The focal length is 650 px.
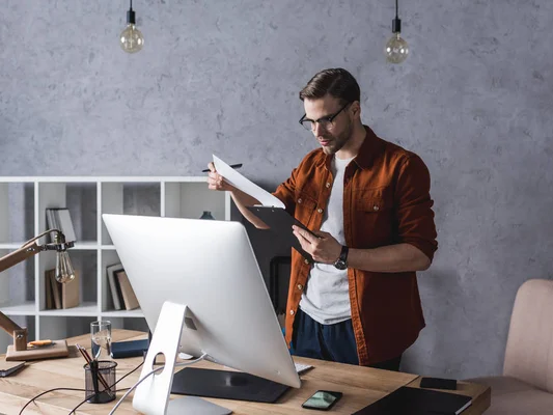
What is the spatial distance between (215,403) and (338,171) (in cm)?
101

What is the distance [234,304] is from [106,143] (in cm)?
271

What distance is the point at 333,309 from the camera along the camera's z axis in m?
2.14

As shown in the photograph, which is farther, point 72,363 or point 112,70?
point 112,70

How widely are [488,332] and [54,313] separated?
7.50ft

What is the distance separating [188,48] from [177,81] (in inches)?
7.8

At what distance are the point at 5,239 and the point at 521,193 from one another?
289 cm

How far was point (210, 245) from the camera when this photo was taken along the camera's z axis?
1338mm

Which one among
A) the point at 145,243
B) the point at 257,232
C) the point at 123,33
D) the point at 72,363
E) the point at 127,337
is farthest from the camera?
the point at 257,232

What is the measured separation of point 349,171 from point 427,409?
95 centimetres

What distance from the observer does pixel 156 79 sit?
3780mm

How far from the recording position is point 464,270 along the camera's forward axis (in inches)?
131

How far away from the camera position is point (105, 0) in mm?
3816

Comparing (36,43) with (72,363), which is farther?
(36,43)

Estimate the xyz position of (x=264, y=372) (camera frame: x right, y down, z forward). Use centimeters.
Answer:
(-3, 38, 149)

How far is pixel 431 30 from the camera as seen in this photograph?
3.34 metres

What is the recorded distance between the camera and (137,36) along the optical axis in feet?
10.1

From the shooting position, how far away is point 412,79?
11.1 ft

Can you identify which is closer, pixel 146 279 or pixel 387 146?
pixel 146 279

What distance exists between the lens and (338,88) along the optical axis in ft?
7.06

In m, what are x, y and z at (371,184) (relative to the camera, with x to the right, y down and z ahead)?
(0.32, -0.08, 2.15)

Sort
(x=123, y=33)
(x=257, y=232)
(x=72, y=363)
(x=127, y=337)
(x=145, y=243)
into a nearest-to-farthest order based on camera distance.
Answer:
(x=145, y=243)
(x=72, y=363)
(x=127, y=337)
(x=123, y=33)
(x=257, y=232)

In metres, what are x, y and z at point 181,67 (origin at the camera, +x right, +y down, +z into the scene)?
(-0.55, -0.81, 3.75)
